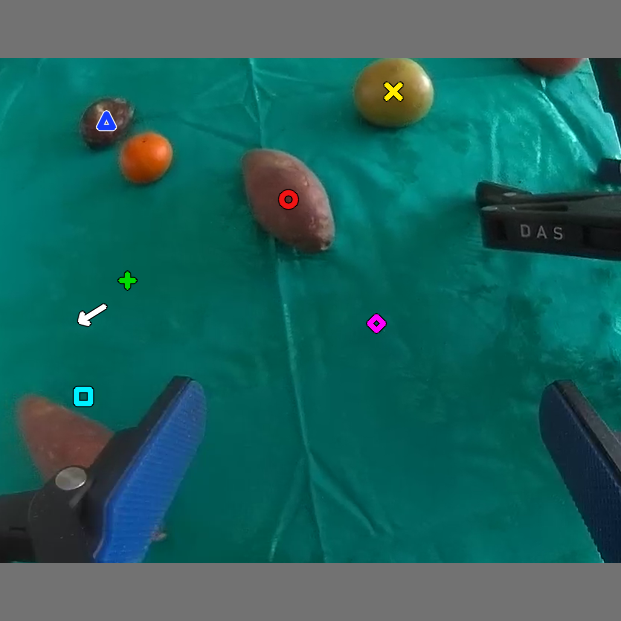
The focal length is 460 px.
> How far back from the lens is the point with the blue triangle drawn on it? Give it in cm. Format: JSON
{"estimate_cm": 28.4}
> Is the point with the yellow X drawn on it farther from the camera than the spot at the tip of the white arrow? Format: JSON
{"estimate": true}
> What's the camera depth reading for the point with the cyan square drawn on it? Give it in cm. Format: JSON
{"estimate_cm": 21.1}
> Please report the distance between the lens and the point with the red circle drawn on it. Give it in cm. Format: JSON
{"estimate_cm": 22.4}
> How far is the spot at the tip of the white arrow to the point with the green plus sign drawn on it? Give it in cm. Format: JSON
{"estimate_cm": 3.6}
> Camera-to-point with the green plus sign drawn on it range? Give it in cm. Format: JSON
{"estimate_cm": 24.3}
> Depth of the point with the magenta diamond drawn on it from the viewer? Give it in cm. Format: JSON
{"estimate_cm": 22.7}
